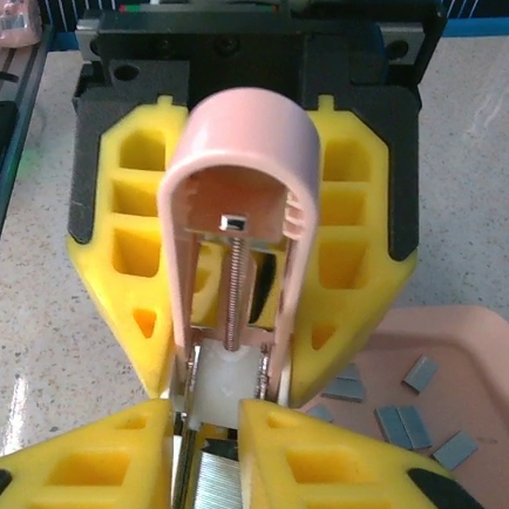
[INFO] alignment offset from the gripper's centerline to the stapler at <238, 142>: 0.004 metres right and 0.059 metres up
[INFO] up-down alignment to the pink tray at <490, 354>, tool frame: 0.122 metres down
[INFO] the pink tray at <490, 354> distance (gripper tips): 0.285 metres
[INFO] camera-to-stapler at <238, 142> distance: 0.057 metres
